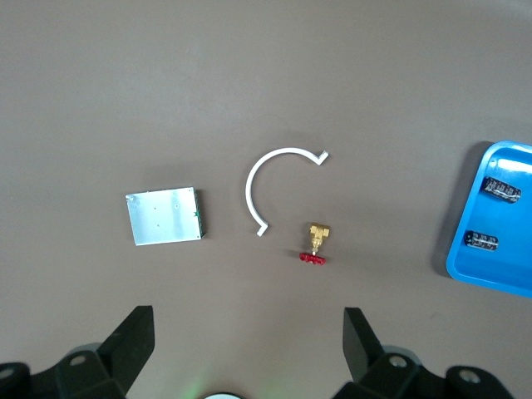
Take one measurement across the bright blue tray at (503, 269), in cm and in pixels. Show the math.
Real size ≈ 25.7 cm
Edges: (489, 148), (489, 287)
Size in pixels = 287 − 148 = 139 px
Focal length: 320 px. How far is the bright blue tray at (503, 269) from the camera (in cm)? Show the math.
Distance from the camera = focal length × real size ÷ size in pixels = 320 × 25.7 ÷ 139 = 59.2 cm
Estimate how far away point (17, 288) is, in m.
0.677
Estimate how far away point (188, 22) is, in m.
0.573
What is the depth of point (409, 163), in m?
0.595
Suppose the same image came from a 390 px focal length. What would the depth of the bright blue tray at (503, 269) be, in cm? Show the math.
Distance from the camera = focal length × real size ÷ size in pixels = 390 × 25.7 ÷ 139 = 72.1 cm
